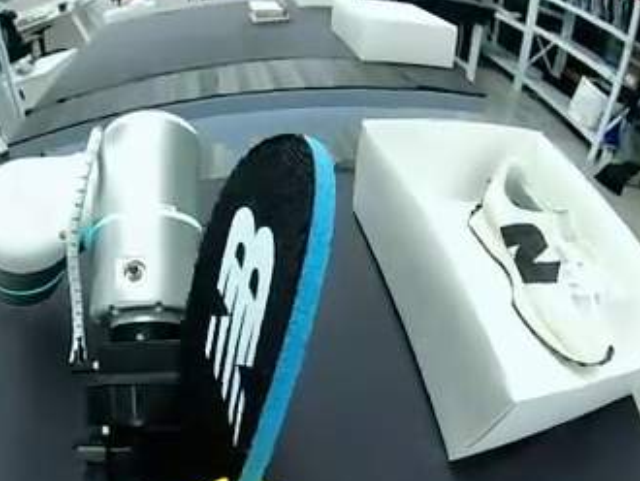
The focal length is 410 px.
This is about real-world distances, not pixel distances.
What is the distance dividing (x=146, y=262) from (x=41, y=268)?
96mm

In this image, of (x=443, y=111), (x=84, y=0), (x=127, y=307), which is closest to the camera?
(x=127, y=307)

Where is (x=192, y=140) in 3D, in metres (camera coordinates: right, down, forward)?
(-0.113, -0.096, 0.359)

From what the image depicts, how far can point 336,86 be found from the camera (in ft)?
3.20

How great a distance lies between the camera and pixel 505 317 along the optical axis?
1.553 ft

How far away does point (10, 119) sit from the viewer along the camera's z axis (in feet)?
4.71

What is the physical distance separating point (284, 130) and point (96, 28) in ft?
12.27

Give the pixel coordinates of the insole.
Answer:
(260, 311)

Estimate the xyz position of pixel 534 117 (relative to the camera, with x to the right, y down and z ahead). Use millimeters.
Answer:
(1810, -1106, 2988)

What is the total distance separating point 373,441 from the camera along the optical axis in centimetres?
35.3

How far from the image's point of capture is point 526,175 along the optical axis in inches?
21.21

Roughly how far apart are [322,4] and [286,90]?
1.27 meters

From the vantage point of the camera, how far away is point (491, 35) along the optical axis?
402.8cm

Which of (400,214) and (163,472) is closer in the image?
(163,472)

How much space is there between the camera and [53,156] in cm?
82.3

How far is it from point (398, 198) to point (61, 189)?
0.32 m

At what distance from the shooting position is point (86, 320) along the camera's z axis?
43.3 cm
